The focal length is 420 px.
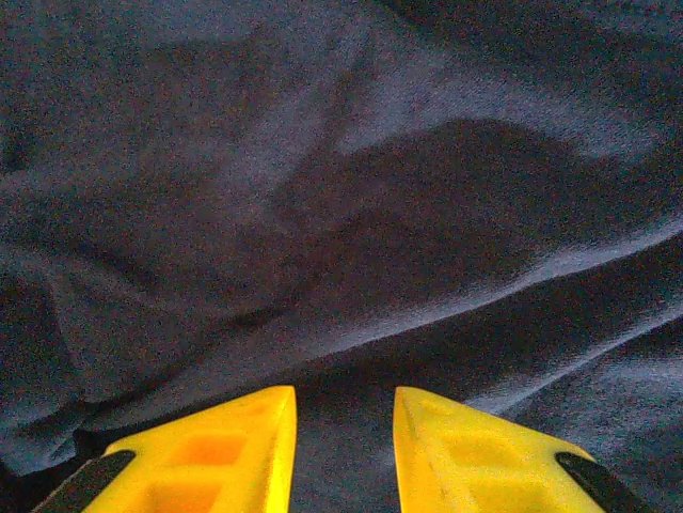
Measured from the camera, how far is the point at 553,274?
11.5 centimetres

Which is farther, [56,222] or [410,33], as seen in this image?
[56,222]

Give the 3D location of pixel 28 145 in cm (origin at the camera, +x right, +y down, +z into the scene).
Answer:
(-13.3, -4.7, 17.8)

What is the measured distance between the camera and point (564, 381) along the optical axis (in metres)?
0.12

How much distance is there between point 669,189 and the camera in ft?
0.33

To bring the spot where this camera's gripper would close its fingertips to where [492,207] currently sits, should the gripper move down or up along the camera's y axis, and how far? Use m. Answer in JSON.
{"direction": "up", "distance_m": 0.047}

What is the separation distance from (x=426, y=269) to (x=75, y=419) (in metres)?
0.17

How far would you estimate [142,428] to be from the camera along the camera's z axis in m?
0.19

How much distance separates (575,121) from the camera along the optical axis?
0.11 meters

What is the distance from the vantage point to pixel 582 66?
0.339ft

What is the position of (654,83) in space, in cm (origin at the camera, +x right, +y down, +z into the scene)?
(7.5, -4.1, 9.9)

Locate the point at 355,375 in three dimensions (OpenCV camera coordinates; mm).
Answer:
(6, 41, 143)

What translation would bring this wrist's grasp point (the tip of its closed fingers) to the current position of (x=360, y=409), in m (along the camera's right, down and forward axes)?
(0.006, 0.020, 0.051)

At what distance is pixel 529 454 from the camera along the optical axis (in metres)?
0.06

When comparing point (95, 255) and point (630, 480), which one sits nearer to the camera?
point (630, 480)

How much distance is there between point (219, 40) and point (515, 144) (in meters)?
0.10

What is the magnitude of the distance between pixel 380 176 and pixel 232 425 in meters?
0.08

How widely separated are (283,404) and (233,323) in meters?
0.08

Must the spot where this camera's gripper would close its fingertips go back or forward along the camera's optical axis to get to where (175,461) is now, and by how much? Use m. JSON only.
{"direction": "back", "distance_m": 0.030}

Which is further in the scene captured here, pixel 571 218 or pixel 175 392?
pixel 175 392

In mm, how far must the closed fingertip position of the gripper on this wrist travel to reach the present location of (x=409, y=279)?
49

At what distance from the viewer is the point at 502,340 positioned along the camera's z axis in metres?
0.12

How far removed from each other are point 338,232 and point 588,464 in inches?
3.60

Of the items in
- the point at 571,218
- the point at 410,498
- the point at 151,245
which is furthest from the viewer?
the point at 151,245

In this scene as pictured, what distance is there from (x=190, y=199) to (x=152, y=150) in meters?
0.03

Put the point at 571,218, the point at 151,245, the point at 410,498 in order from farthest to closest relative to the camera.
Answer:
1. the point at 151,245
2. the point at 571,218
3. the point at 410,498

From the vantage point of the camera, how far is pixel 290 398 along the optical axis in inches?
3.37
